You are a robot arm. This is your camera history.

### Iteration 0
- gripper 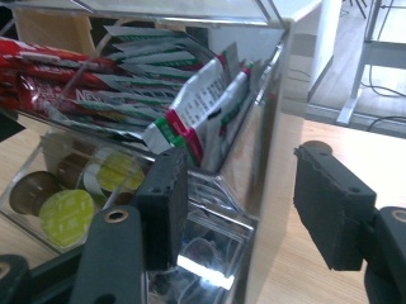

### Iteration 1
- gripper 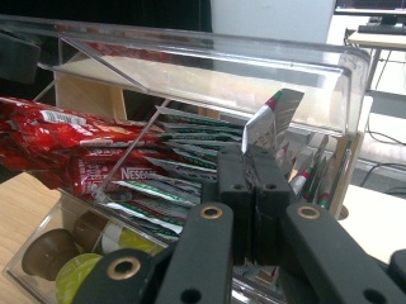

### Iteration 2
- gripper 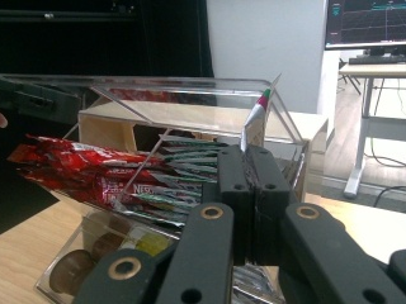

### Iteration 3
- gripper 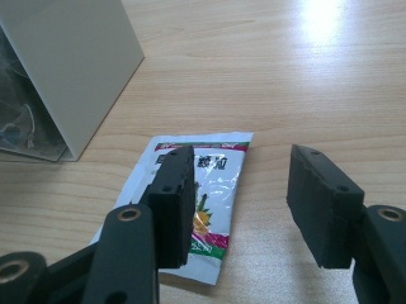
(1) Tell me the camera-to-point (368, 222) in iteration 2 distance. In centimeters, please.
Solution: Somewhere near 46.8 cm.
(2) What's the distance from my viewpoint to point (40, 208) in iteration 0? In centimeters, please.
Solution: Estimated at 28.0 cm.
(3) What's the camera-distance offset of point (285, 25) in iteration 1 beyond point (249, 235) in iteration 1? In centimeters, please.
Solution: Roughly 155.1 cm.
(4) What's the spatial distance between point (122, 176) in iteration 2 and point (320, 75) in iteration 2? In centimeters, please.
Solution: I get 172.4 cm.
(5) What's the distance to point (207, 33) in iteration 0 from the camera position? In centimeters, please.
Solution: Looks like 17.7 cm.
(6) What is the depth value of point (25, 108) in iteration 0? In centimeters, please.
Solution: Depth: 18.0 cm.
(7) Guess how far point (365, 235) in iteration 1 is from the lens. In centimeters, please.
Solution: Somewhere near 39.4 cm.
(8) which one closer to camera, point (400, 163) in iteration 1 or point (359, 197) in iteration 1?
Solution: Pretty sure it's point (359, 197) in iteration 1.
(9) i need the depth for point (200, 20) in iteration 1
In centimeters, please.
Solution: Maybe 176.6 cm.
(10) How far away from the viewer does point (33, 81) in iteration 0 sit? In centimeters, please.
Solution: Close to 17.9 cm.
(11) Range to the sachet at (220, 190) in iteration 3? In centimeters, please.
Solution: I'd say 14.0 cm.
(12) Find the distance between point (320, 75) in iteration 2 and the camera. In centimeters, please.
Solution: I'd say 167.6 cm.
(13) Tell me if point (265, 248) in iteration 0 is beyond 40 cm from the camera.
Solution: no
